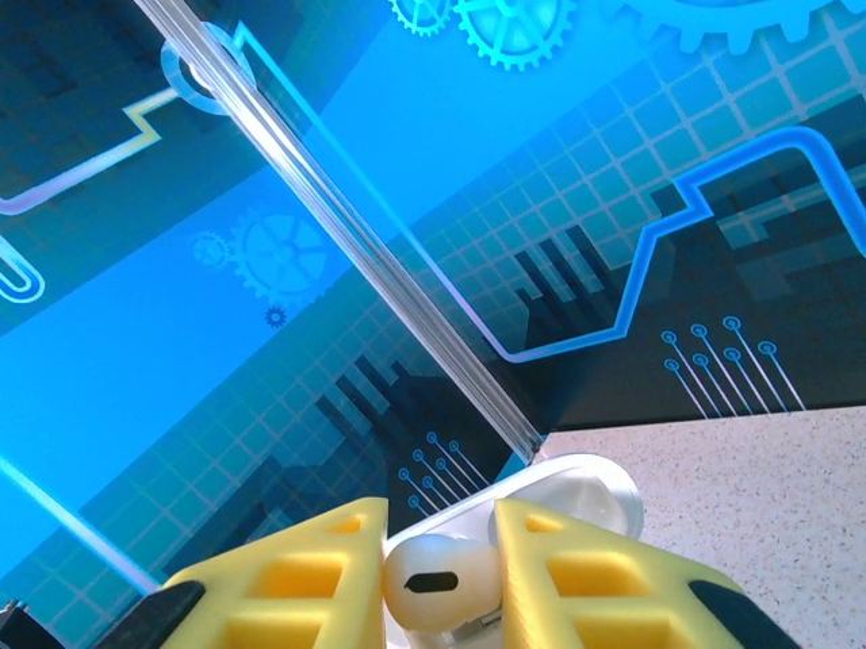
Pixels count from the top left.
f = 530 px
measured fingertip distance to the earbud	0.014 m
